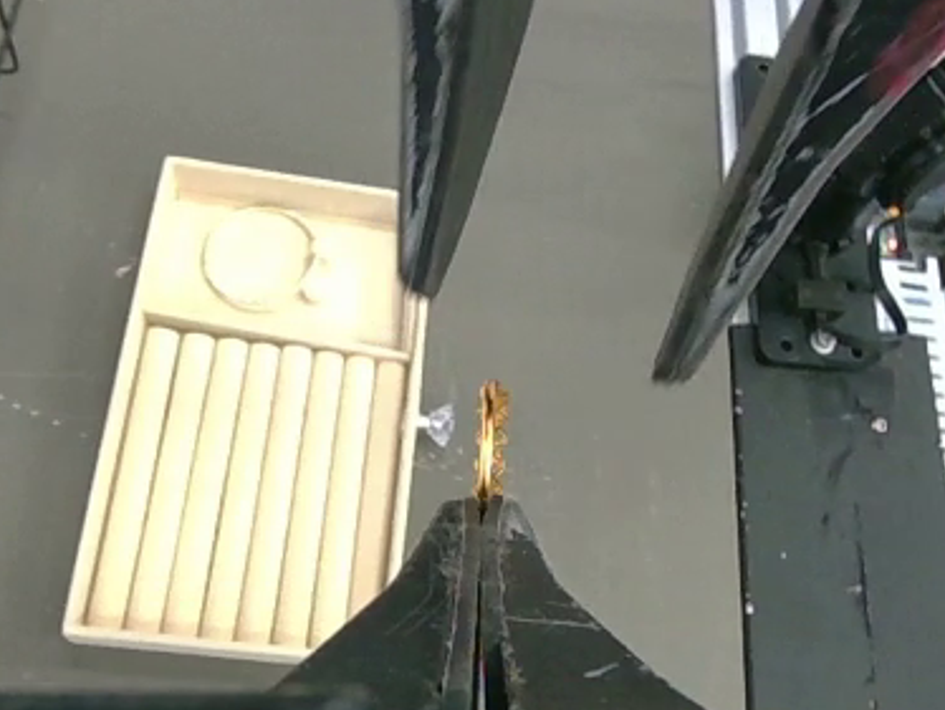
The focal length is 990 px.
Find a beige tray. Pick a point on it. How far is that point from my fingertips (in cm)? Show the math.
Where the fingertips would meet: at (481, 528), depth ≈ 14.9 cm
Beige tray: at (246, 511), depth ≈ 43.4 cm
Ahead = object depth − fingertip depth = 43.4 − 14.9 = 28.5 cm
Right of the fingertips ≈ -10.2 cm
Down from the fingertips ≈ 3.0 cm
Straight-line distance = √(ahead² + right² + down²) = √(28.5² + (-10.2)² + 3.0²) = 30.4 cm
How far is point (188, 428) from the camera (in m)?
0.443
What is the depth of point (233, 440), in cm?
44.7
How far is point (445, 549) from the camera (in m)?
0.120
